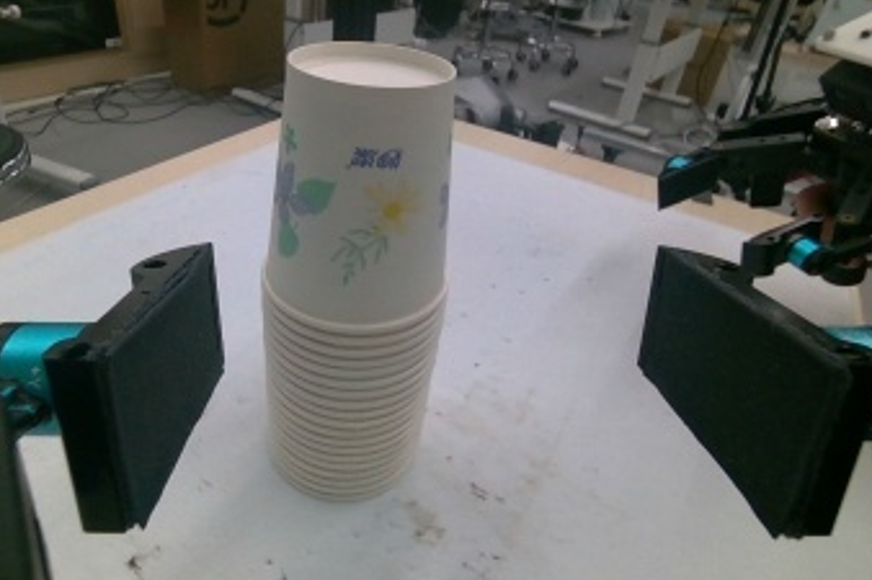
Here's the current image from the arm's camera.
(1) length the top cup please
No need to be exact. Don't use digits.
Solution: nine centimetres
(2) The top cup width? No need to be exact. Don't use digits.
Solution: five centimetres
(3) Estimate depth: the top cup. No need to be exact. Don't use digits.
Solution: eighteen centimetres
